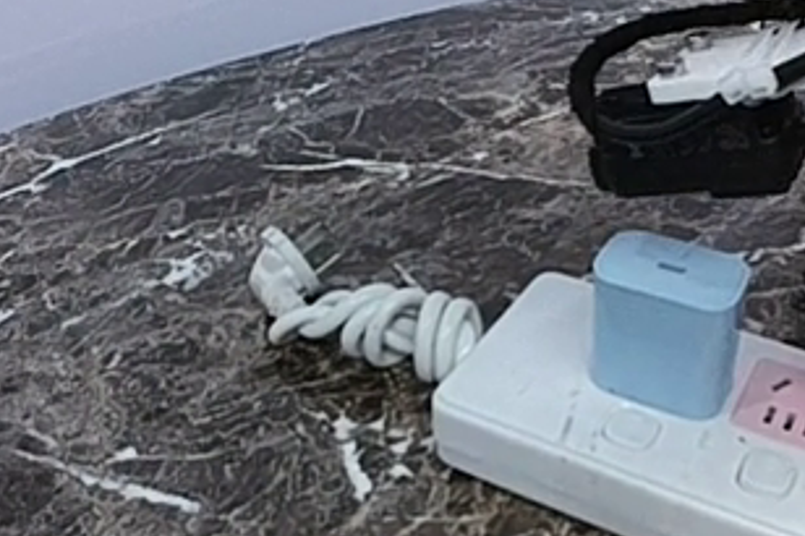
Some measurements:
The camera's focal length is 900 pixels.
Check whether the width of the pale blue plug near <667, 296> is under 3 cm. no
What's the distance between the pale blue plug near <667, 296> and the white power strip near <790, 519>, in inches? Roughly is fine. approximately 3 in
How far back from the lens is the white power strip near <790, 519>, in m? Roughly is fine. approximately 0.22 m
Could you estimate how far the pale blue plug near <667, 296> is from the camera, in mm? approximately 234 mm
